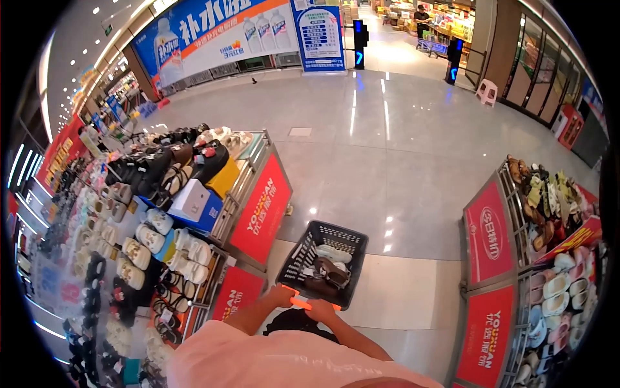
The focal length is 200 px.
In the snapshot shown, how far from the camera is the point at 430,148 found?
74.83 inches

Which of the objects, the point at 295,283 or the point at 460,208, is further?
the point at 460,208

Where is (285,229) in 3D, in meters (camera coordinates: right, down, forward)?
(-0.227, 0.313, 1.762)

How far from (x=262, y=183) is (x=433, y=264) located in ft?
5.025

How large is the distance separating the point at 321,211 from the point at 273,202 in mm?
555

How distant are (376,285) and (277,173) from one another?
110.8cm

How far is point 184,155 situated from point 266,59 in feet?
13.730

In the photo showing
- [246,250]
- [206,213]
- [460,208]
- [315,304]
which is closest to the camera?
[315,304]

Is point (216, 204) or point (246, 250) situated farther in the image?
point (246, 250)

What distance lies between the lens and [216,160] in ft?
2.795

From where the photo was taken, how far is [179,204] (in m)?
0.667

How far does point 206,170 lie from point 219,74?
5.286m

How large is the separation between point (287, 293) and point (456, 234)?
169.7 centimetres

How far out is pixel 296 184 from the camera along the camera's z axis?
6.642ft

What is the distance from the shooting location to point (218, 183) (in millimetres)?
893

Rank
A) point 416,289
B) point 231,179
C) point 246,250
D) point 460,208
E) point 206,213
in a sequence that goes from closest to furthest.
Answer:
point 206,213 → point 231,179 → point 246,250 → point 416,289 → point 460,208

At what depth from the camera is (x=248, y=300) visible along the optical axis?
116.5cm

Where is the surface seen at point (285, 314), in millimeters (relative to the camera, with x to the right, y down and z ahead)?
(-129, 601, 863)

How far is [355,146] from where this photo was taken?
7.068ft

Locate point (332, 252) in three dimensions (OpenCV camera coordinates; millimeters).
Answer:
(160, 426, 1416)

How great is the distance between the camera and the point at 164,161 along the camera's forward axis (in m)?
0.721

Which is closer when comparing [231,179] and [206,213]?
[206,213]

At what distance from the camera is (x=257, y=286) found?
4.218 ft
